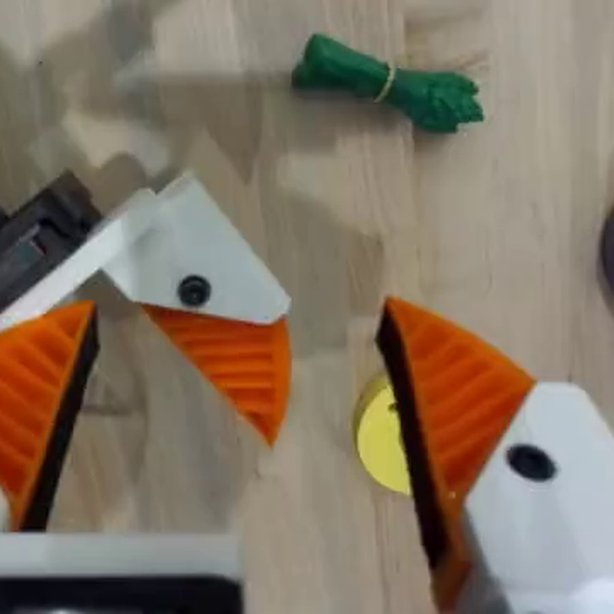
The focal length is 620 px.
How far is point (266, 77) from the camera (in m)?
0.346
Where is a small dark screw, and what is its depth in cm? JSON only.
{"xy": [193, 287], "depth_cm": 19.6}
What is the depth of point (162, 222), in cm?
18.9
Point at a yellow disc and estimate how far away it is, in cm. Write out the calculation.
Pixel: (377, 440)
Opposite edges: (369, 385), (387, 487)
Apparent span = √((387 - 369)² + (487 - 385)²) = 104 px
True span ≈ 7.0 cm
Distance from the camera = focal length · true span / apparent span = 620 · 7.0 / 104 = 41.7 cm
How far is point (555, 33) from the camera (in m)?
0.346
